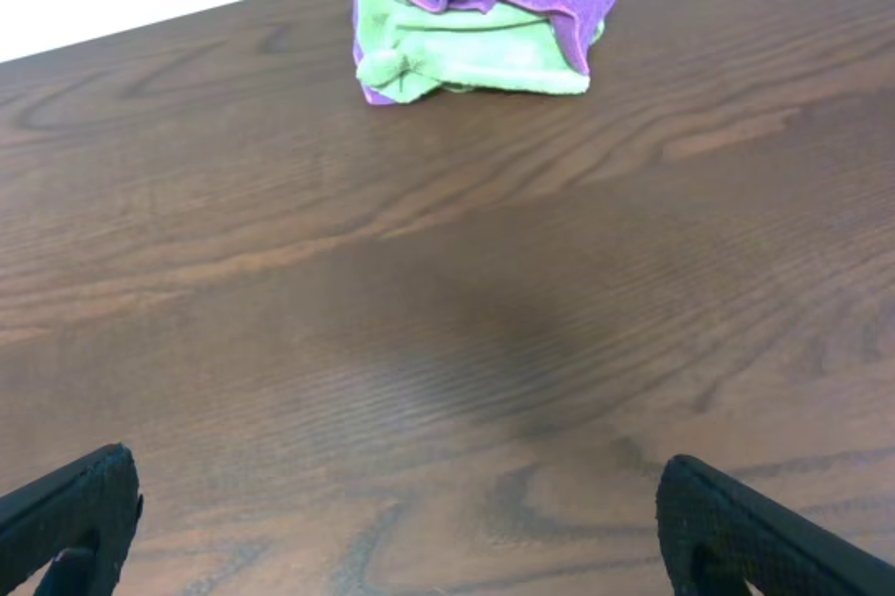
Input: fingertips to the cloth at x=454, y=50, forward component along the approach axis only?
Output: about 15.0 inches
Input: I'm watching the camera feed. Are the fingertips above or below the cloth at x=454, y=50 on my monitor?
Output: below
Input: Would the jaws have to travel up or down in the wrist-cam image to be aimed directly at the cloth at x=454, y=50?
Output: up
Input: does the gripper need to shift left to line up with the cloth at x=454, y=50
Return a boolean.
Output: false
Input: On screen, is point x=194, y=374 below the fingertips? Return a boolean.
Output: false
